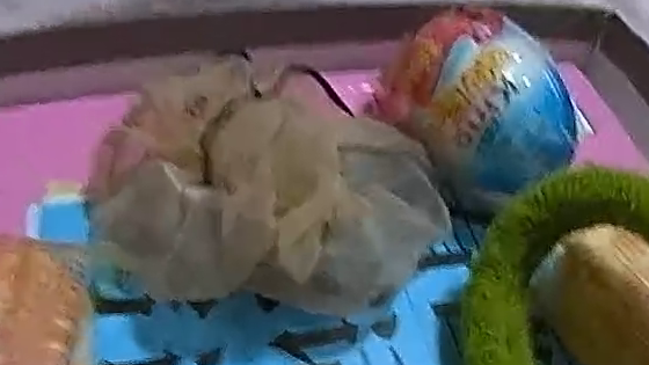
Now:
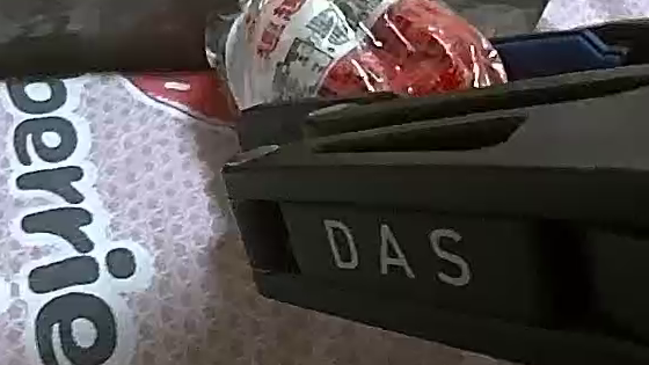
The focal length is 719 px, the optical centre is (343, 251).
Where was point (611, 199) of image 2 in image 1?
moved
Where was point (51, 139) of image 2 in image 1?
out of view
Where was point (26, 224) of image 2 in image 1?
out of view
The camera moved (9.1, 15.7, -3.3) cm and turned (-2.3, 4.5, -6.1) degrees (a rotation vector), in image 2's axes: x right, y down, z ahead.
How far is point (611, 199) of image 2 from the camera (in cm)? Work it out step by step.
In image 1: it moved, so can't triangulate
Estimated depth ≈ 5.2 cm
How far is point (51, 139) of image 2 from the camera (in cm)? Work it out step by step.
In image 1: out of view, so can't triangulate
Estimated depth ≈ 16.7 cm
